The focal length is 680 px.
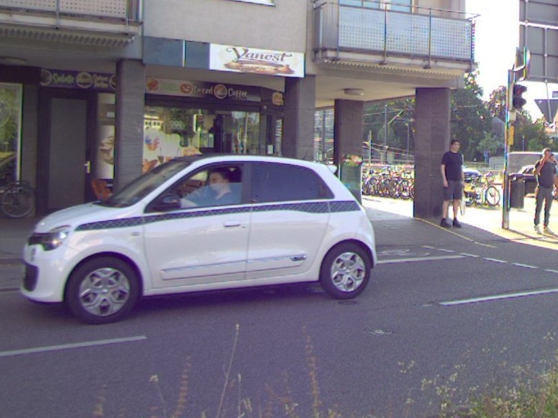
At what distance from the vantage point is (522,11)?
17.5 metres

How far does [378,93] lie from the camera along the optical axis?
1984cm

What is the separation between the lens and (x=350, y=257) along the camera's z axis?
25.2 feet

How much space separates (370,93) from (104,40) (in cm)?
893

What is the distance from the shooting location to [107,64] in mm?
15545

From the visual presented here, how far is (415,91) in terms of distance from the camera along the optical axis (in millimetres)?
16355

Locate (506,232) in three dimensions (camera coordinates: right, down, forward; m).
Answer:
(4.67, 0.49, 13.64)

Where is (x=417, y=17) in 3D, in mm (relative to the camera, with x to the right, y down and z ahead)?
(3030, -4017, 14477)

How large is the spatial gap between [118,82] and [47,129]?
306 cm

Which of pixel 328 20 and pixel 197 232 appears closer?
pixel 197 232

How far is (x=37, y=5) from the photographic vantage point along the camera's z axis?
11.9 meters

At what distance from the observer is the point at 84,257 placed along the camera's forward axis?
266 inches

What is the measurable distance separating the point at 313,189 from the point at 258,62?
724 cm

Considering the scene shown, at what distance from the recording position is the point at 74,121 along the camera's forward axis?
15.9 metres

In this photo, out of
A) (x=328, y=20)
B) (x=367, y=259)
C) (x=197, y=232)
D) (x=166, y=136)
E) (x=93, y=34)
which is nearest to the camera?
(x=197, y=232)

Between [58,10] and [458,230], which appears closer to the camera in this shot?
[58,10]

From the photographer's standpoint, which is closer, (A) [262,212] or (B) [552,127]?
(A) [262,212]

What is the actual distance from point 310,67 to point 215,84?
3348mm

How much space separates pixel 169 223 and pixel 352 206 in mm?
1980

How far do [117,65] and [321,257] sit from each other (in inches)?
297

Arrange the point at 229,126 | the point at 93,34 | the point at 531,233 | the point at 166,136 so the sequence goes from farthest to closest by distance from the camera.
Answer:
the point at 229,126 > the point at 166,136 > the point at 531,233 > the point at 93,34

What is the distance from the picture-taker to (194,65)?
15.0 meters

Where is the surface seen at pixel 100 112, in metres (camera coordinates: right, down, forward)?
(-3.89, -2.10, 16.07)
